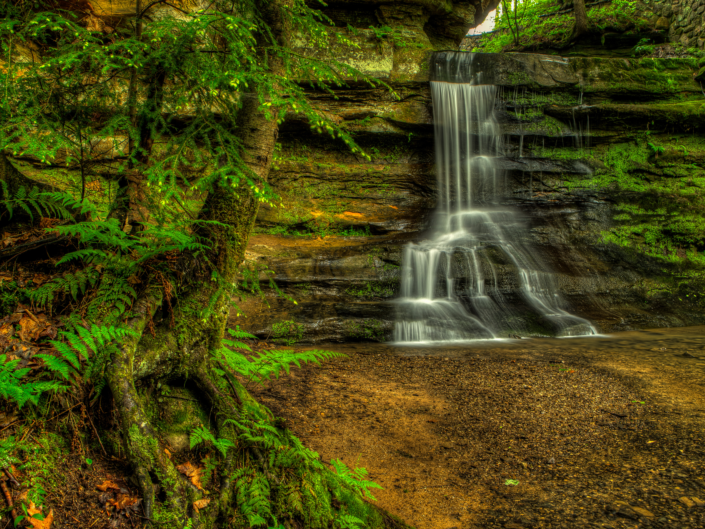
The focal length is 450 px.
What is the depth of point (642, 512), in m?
2.754
